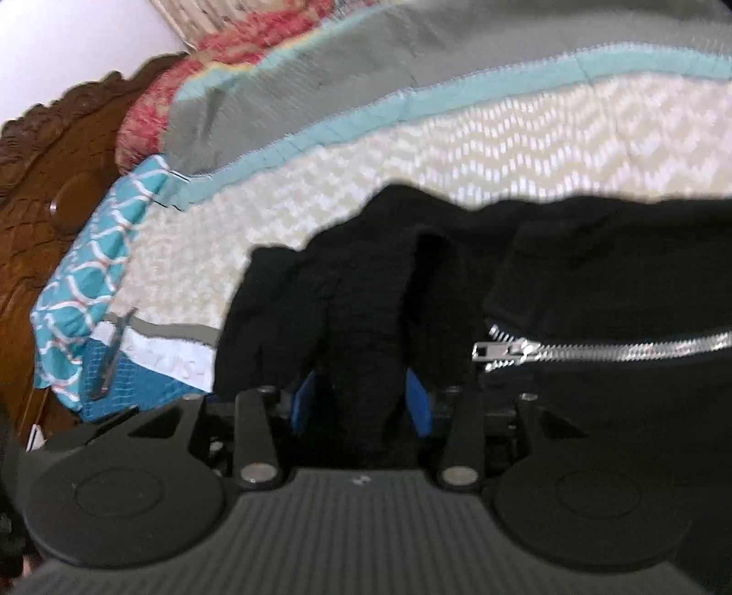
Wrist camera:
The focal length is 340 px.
whether the spot at pixel (592, 335) is farther from the viewer than the spot at pixel (483, 335)
(Y/N) Answer: N.
Please tell me the depth of the spot at pixel (645, 181) as seen from the camera. Answer: 6.7 inches.
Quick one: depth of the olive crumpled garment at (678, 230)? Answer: Can't see any olive crumpled garment.
Give the depth of the silver zipper at (595, 350) relative to the camera. Answer: 5.3 inches.
